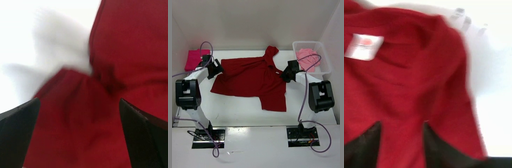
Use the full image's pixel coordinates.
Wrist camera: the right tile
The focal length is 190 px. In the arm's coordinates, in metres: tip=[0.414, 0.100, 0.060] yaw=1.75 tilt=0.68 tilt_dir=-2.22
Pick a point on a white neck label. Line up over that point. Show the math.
White neck label: pixel (363, 47)
Where the gripper would land: (423, 108)
Offset right in the image ≈ -0.068 m
Offset up in the image ≈ 0.055 m
Image right, in the arm's axes = (cos(yaw), sin(yaw)) = (cos(1.75), sin(1.75)) = (-0.178, 0.984)
Image up, in the arm's axes = (-sin(yaw), cos(yaw)) = (-0.984, -0.178)
Move = offset right · image right + offset up · image up = -0.068 · (-0.178, 0.984) + 0.055 · (-0.984, -0.178) = (-0.042, -0.077) m
Goal = tip + move = (0.414, 0.100) + (-0.042, -0.077) = (0.372, 0.023) m
Length of the move = √((-0.042)² + (-0.077)²) = 0.088 m
Lined up to begin with (within 0.02 m)? 0.088 ≥ 0.02, so no
